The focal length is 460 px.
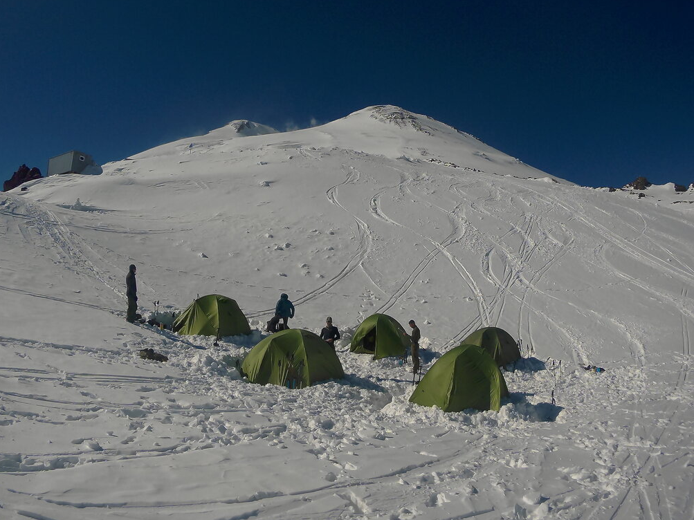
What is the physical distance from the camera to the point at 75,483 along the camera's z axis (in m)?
5.26

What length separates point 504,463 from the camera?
7071mm

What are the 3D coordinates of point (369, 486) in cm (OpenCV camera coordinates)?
(29, 302, 609)

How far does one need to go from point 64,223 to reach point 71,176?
21098 millimetres

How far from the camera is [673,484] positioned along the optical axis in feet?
21.7

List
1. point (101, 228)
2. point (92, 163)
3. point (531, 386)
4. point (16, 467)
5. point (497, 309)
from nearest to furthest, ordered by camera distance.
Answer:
1. point (16, 467)
2. point (531, 386)
3. point (497, 309)
4. point (101, 228)
5. point (92, 163)

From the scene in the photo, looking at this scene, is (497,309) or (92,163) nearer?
(497,309)

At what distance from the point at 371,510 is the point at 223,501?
178 cm

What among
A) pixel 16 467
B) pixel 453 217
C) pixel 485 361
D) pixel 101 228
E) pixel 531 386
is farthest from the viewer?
pixel 453 217

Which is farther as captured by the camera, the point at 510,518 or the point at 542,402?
the point at 542,402

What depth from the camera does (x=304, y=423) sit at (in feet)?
26.6

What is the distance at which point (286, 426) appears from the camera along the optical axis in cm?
783

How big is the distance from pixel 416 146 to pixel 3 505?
79491 mm

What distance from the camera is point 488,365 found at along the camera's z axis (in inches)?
399

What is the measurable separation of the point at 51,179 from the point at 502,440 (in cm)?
4266

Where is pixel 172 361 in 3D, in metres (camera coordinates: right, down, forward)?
(-4.17, 2.44, 10.80)

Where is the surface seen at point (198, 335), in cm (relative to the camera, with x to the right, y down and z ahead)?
(-440, 224, 1339)

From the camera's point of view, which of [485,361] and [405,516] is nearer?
[405,516]

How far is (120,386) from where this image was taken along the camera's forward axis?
8.55 m

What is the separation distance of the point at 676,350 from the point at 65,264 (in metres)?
21.6

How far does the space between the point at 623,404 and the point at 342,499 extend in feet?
24.9

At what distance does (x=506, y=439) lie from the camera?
26.8 ft

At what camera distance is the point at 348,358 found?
13.8m
